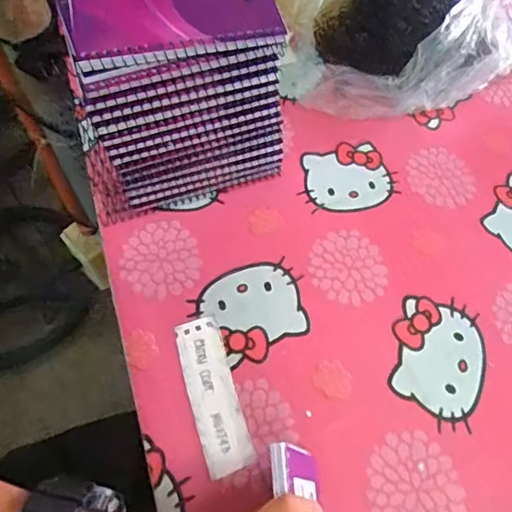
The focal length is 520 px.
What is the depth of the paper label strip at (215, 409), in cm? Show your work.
Edge pixels: (190, 320), (234, 473)
Physical span ≈ 11.3 cm
Apparent span = √((234 − 190)² + (473 − 320)²) = 159 px
Distance from the camera = focal length × physical span / apparent span = 520 × 11.3 / 159 = 37.0 cm
